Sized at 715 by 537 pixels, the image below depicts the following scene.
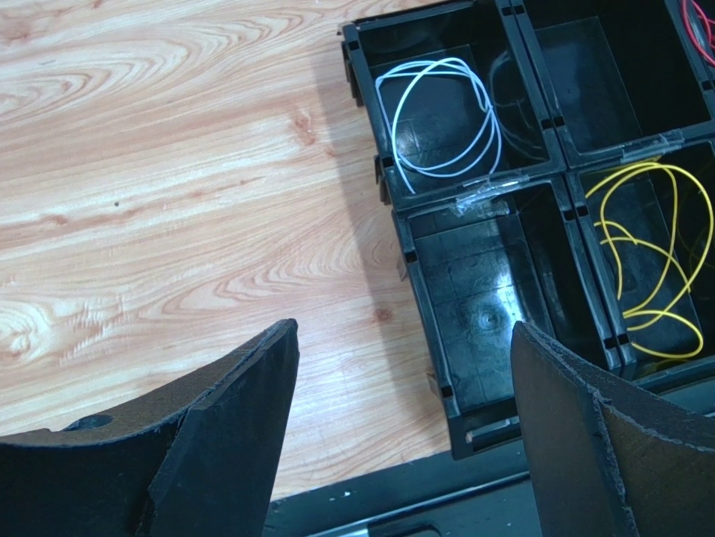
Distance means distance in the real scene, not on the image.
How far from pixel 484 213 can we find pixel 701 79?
0.587 feet

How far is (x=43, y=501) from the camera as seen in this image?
5.2 cm

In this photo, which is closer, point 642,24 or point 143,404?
point 143,404

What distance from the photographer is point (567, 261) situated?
1.059ft

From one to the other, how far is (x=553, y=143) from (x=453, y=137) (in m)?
0.106

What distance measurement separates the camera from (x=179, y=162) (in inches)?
16.34

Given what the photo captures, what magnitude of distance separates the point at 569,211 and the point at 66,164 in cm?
39.7

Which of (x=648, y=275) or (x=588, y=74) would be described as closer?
(x=648, y=275)

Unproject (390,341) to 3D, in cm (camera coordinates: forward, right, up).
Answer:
(38.5, 2.7, -5.9)

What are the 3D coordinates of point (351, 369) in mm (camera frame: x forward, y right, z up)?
(384, -4, -80)

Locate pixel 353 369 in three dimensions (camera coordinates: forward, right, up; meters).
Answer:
(0.384, -0.002, -0.080)

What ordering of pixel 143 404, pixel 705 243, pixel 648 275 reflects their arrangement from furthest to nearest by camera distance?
pixel 648 275
pixel 705 243
pixel 143 404

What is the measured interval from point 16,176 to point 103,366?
0.173 meters

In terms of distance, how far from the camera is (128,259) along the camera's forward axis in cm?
40.6

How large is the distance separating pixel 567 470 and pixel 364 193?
329mm

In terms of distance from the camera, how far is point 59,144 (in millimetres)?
423

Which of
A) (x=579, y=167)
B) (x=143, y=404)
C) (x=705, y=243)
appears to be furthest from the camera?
(x=705, y=243)

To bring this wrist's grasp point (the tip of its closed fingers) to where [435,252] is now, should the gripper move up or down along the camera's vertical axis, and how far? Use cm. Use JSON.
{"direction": "up", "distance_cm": 3.3}

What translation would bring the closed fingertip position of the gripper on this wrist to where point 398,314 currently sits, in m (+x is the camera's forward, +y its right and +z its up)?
(0.239, 0.019, -0.017)

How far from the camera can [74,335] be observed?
0.399m

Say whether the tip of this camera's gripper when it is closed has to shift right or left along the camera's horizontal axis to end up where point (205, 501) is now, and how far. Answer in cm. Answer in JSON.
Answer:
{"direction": "left", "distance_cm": 4.0}

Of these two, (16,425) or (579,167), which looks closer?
(579,167)

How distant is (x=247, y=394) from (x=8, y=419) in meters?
0.388

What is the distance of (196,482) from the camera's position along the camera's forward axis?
8.0 cm

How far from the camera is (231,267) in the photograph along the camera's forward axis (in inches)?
15.77

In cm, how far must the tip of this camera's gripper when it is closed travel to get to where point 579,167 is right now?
23.0

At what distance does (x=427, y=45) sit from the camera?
40.4cm
